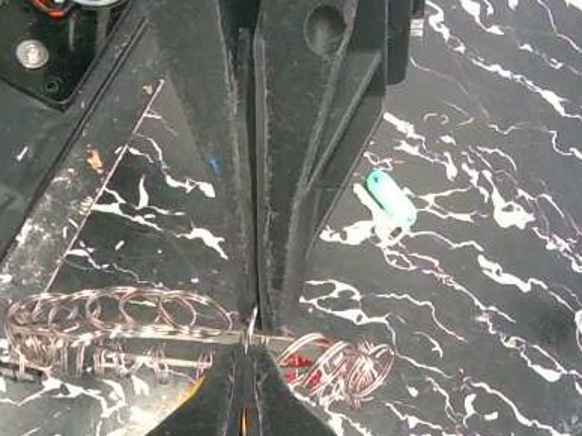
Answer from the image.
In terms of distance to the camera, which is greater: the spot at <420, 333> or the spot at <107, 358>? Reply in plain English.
The spot at <420, 333> is the more distant one.
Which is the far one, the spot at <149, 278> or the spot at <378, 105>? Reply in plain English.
The spot at <149, 278>, by depth.
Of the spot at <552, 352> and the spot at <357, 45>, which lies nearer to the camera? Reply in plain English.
The spot at <357, 45> is closer to the camera.
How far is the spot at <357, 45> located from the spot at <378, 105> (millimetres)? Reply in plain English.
I'd say 34mm.
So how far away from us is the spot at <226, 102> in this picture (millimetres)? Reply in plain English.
Roughly 133mm.
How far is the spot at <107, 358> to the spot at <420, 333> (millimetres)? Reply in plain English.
Roughly 225mm in a straight line.
